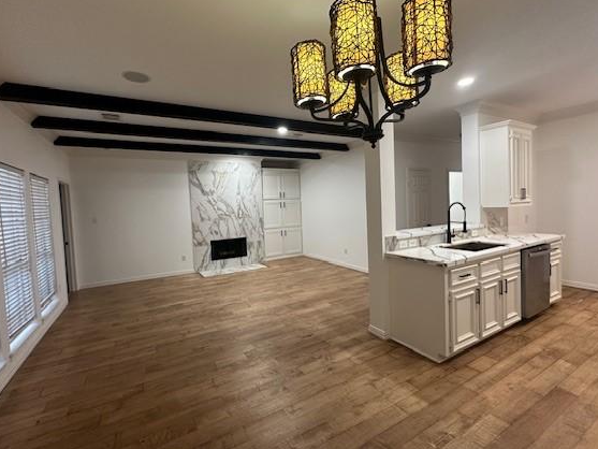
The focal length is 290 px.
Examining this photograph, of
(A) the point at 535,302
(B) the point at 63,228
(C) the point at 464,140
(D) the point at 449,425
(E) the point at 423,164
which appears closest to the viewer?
(D) the point at 449,425

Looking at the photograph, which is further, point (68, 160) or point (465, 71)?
point (68, 160)

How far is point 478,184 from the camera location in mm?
3947

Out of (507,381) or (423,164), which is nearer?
(507,381)

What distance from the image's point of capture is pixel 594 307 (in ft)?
12.4

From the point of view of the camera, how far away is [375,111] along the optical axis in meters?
3.01

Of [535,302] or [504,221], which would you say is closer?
[535,302]

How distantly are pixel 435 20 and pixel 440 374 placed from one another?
253cm

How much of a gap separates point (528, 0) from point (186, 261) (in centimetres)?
638

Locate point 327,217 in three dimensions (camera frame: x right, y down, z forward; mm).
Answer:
(674, -175, 7005)

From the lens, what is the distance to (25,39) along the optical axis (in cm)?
192

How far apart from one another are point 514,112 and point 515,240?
2.04 m

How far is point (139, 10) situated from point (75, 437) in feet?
9.06

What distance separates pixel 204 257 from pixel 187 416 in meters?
4.68

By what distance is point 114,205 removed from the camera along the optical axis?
18.4ft

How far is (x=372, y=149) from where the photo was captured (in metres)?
3.10

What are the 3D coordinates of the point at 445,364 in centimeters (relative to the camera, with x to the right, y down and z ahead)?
(127, 123, 263)

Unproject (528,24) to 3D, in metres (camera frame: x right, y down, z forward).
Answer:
(1.63, -1.43, 2.11)

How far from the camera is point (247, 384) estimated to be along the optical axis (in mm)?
2426

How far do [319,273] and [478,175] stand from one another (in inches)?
130

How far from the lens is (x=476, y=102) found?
381 centimetres

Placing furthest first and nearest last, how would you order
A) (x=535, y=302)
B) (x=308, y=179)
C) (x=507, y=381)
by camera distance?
(x=308, y=179)
(x=535, y=302)
(x=507, y=381)

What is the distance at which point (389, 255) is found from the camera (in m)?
3.04
